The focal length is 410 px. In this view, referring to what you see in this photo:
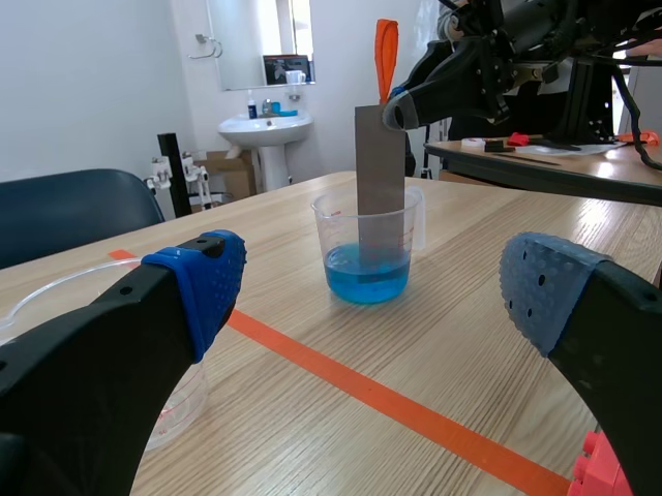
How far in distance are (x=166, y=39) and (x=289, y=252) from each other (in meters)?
2.11

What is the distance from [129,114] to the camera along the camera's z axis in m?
2.03

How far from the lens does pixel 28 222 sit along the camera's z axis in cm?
63.8

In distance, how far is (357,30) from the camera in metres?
2.54

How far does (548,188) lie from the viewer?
840 millimetres

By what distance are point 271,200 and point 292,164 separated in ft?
6.95

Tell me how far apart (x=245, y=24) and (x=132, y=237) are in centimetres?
225.3

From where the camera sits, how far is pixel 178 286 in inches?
3.74

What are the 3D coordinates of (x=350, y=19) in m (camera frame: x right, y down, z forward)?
(0.096, -1.471, 2.508)

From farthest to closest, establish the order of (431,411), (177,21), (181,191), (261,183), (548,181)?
(261,183), (177,21), (181,191), (548,181), (431,411)

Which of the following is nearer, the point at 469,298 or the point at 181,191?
the point at 469,298

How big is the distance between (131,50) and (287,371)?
2226 mm

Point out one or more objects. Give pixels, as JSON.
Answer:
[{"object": "beaker", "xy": [366, 253]}]

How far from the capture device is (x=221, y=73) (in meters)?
2.35

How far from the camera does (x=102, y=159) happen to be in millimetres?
1984

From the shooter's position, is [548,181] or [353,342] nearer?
[353,342]

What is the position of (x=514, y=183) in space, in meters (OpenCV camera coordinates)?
(0.409, -0.164, 0.921)

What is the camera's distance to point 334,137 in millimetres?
2786
